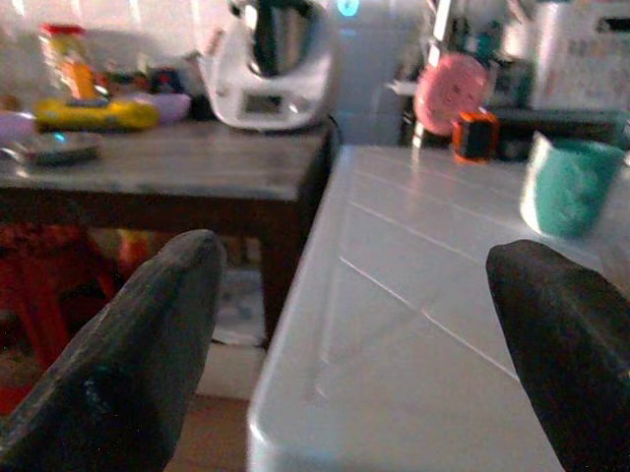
Give the depth of point x=481, y=100 relative to the camera. (in cm)
About 77.3 centimetres.
Checking: how far is point x=411, y=396 from my camera right now (cm)?
About 22.0 centimetres.
Between point x=411, y=396 and point x=152, y=287, what's the distance (cm)?
About 19.0 centimetres.
